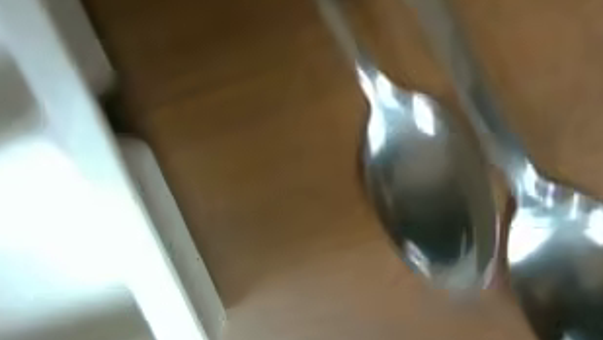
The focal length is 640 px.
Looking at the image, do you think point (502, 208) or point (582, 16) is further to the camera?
point (502, 208)

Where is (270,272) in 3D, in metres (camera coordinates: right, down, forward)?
(-0.011, 0.041, 0.259)

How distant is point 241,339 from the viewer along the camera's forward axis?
27.4cm

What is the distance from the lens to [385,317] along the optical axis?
0.245 metres

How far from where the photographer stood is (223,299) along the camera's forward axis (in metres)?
0.272

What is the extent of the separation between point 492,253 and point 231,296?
111mm

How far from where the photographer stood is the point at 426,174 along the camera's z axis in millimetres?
222

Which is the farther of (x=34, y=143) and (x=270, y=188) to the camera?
(x=34, y=143)

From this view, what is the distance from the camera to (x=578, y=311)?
0.702 feet

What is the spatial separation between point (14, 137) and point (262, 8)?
0.127 meters

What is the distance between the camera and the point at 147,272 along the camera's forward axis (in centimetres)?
20.8

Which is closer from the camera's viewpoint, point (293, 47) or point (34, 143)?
point (293, 47)

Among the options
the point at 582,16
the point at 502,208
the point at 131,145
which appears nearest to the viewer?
the point at 582,16

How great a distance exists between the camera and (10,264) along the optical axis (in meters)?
0.311

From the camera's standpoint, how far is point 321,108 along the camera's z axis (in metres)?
0.231

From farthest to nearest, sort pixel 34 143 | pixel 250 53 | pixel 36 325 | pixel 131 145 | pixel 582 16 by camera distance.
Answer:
1. pixel 36 325
2. pixel 34 143
3. pixel 131 145
4. pixel 250 53
5. pixel 582 16

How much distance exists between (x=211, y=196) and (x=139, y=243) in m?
0.057

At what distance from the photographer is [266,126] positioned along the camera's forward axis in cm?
24.1

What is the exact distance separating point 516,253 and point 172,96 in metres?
0.141

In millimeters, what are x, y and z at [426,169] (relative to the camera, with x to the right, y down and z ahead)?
(45, 0, 221)

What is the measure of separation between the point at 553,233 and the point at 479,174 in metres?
0.033

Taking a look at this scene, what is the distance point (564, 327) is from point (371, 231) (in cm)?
7.9

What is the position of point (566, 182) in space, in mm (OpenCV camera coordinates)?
(90, 4, 203)
